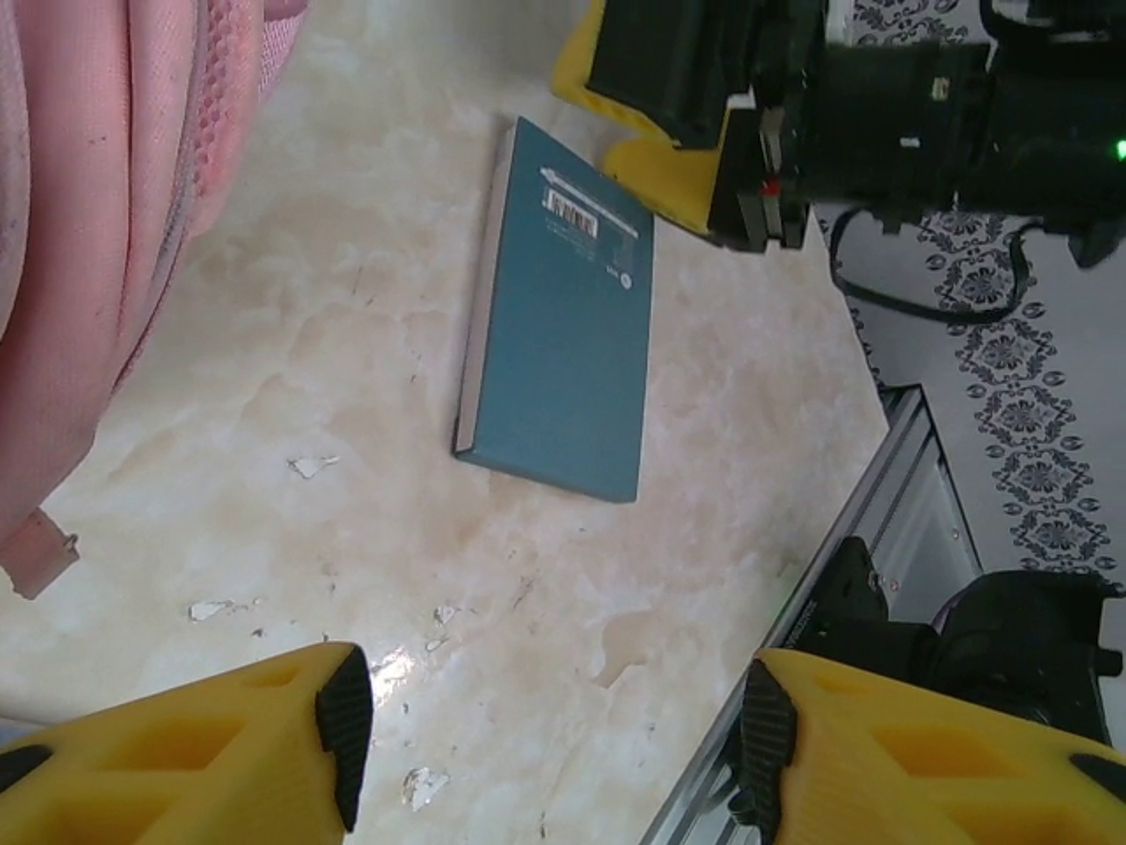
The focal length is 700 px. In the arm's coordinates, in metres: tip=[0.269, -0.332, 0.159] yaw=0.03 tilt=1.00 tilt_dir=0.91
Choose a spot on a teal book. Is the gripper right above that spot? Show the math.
Teal book: at (556, 352)
Going straight down, the gripper lands at: (197, 637)
Gap right in the image ~ 0.121 m
Gap up in the image ~ 0.111 m
Image right, in the arm's axes = (cos(yaw), sin(yaw)) = (cos(0.03), sin(0.03)) = (1.000, 0.030)
Image up, in the arm's axes = (-sin(yaw), cos(yaw)) = (-0.030, 1.000)
Move = gap right * image right + gap up * image up = 0.121 * (1.000, 0.030) + 0.111 * (-0.030, 1.000) = (0.118, 0.115) m
Target = tip + move = (0.269, -0.332) + (0.118, 0.115) = (0.387, -0.217) m
Length of the move = sqrt(0.118**2 + 0.115**2) = 0.165 m
Lined up (within 0.02 m)? 0.165 >= 0.02, so no
